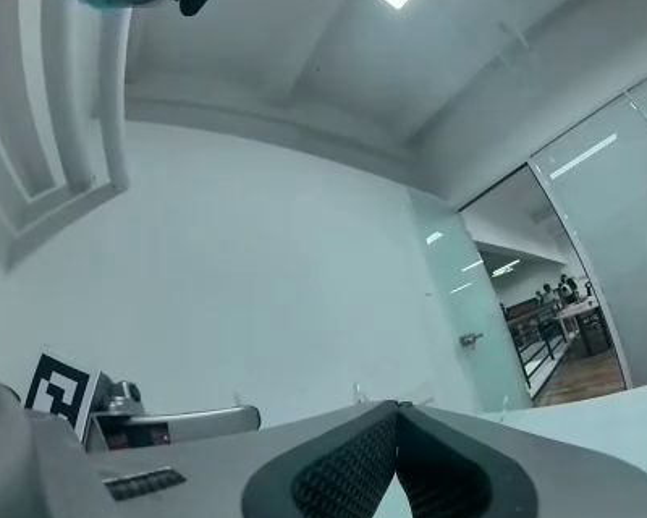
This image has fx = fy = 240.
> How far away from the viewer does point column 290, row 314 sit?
Maybe 116.9 cm.
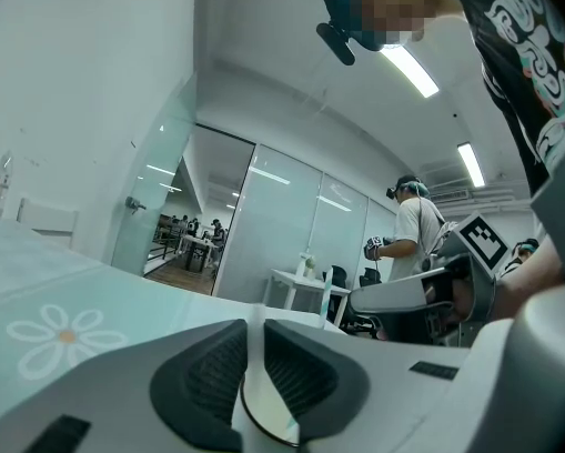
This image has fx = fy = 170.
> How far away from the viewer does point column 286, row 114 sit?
Maybe 235.1 cm.
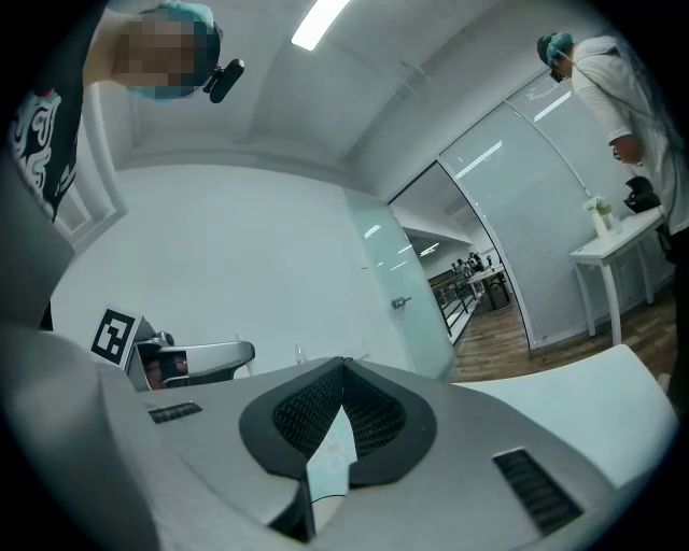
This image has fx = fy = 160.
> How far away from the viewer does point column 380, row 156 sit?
Maybe 208.0 cm.
